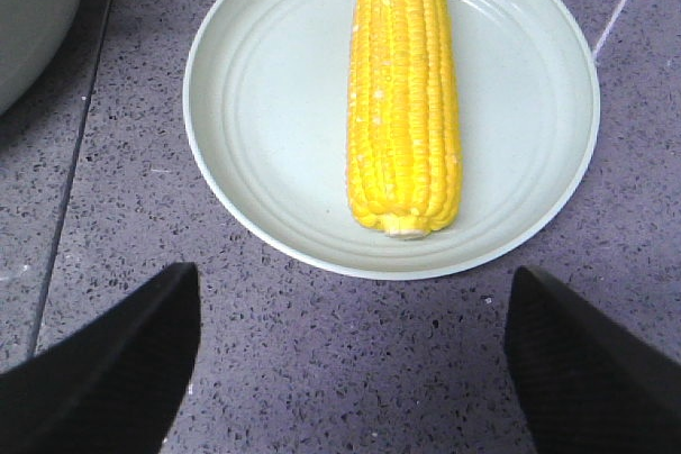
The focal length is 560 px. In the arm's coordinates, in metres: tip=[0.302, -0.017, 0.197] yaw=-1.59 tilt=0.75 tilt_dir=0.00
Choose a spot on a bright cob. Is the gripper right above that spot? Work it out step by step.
Bright cob: at (402, 116)
Spot straight below the gripper: (356, 347)
Gap right in the picture ≈ 0.016 m
Gap up in the picture ≈ 0.088 m
Picture right, in the arm's axes = (cos(yaw), sin(yaw)) = (cos(-1.59), sin(-1.59)) = (-0.019, -1.000)
Picture up, in the arm's axes = (-sin(yaw), cos(yaw)) = (1.000, -0.019)
Move = gap right * picture right + gap up * picture up = 0.016 * (-0.019, -1.000) + 0.088 * (1.000, -0.019) = (0.088, -0.018) m
New position = tip + move = (0.302, -0.017) + (0.088, -0.018) = (0.390, -0.035) m
Length of the move = sqrt(0.088^2 + (-0.018)^2) = 0.090 m
Lined up (within 0.02 m)? 0.090 >= 0.02, so no
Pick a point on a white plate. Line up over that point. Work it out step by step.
White plate: at (265, 74)
Spot straight below the gripper: (356, 347)
Gap right in the picture ≈ -0.050 m
Gap up in the picture ≈ 0.133 m
Picture right, in the arm's axes = (cos(yaw), sin(yaw)) = (cos(-1.59), sin(-1.59)) = (-0.019, -1.000)
Picture up, in the arm's axes = (-sin(yaw), cos(yaw)) = (1.000, -0.019)
Move = gap right * picture right + gap up * picture up = -0.050 * (-0.019, -1.000) + 0.133 * (1.000, -0.019) = (0.134, 0.047) m
New position = tip + move = (0.302, -0.017) + (0.134, 0.047) = (0.436, 0.030) m
Length of the move = sqrt(0.134^2 + 0.047^2) = 0.142 m
Lined up before moving (within 0.02 m)? 0.142 >= 0.02, so no
